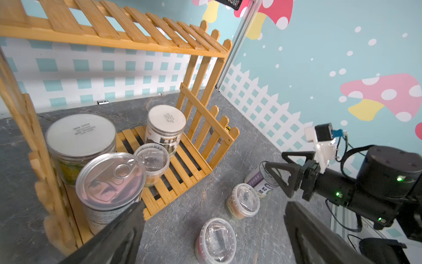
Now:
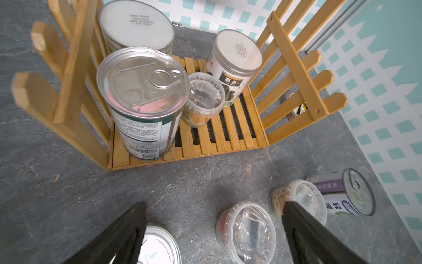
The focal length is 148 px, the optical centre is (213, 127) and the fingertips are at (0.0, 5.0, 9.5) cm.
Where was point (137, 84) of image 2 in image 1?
[107, 183]
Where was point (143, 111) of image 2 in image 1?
[120, 200]
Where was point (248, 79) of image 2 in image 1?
[180, 135]
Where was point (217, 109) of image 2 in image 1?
[166, 166]
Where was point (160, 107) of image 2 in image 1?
[130, 191]
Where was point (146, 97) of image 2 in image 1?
[117, 189]
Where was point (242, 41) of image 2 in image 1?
[168, 110]
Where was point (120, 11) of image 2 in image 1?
[63, 130]
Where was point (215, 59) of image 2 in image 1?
[152, 130]
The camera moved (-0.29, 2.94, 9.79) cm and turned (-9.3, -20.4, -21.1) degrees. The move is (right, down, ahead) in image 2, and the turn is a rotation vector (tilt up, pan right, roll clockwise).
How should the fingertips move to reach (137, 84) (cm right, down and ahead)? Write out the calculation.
Match in image 1: (107, 183)
Lens distortion: small, but non-square pixels can throw off triangulation
Estimated depth ≈ 12.8 cm
Right of the camera ≈ -6.6 cm
Down from the camera ≈ -3.5 cm
From the fingertips = (right, down, depth) - fingertips = (-6.6, -3.5, 12.8) - (0.0, 5.0, 9.5) = (-6.6, -8.5, 3.3) cm
Would the fingertips close on that exact spot? no
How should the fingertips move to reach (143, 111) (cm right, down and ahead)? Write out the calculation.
Match in image 1: (120, 200)
Lens distortion: small, but non-square pixels can throw off triangulation
Estimated depth ≈ 11.8 cm
Right of the camera = (x - centre x) · depth / focal length = (143 - 213) · 11.8 / 148 = -5.6 cm
Down from the camera = (y - centre y) · depth / focal length = (111 - 127) · 11.8 / 148 = -1.3 cm
From the fingertips = (right, down, depth) - fingertips = (-5.6, -1.3, 11.8) - (0.0, 5.0, 9.5) = (-5.6, -6.3, 2.3) cm
Would the fingertips close on that exact spot? no
